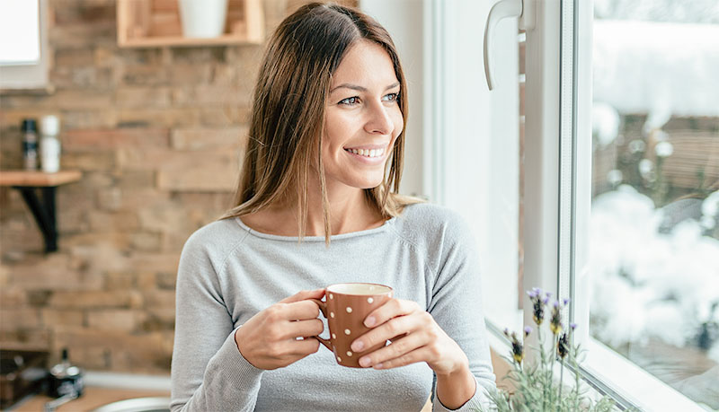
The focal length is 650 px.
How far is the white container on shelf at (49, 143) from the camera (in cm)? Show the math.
Edges: (49, 114), (50, 173)
Actual size ≈ 21.3 cm
Apparent size = √((50 − 49)² + (173 − 114)²) = 59 px
Depth = focal length × actual size / apparent size = 650 × 21.3 / 59 = 234.7 cm
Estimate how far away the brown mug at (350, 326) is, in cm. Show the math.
Edges: (354, 282), (354, 368)
Actual size ≈ 9.9 cm
Apparent size = 368 − 282 = 86 px
Depth = focal length × actual size / apparent size = 650 × 9.9 / 86 = 74.8 cm
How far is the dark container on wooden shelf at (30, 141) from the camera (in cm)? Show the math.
Edges: (29, 118), (30, 170)
Actual size ≈ 19.1 cm
Apparent size = √((30 − 29)² + (170 − 118)²) = 52 px
Depth = focal length × actual size / apparent size = 650 × 19.1 / 52 = 238.8 cm
